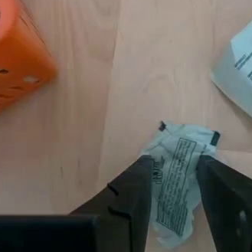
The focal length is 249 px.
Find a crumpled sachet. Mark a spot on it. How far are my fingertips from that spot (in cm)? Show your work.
Where the fingertips would meet: at (175, 166), depth ≈ 10.9 cm
Crumpled sachet: at (174, 184), depth ≈ 10.2 cm
Forward = object depth - fingertip depth = 10.2 - 10.9 = -0.7 cm
Right of the fingertips ≈ -0.1 cm
Down from the fingertips ≈ 0.6 cm
Straight-line distance = √(forward² + right² + down²) = √((-0.7)² + (-0.1)² + 0.6²) = 0.9 cm
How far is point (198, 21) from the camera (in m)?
0.113
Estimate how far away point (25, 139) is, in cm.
11.3
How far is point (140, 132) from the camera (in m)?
0.109
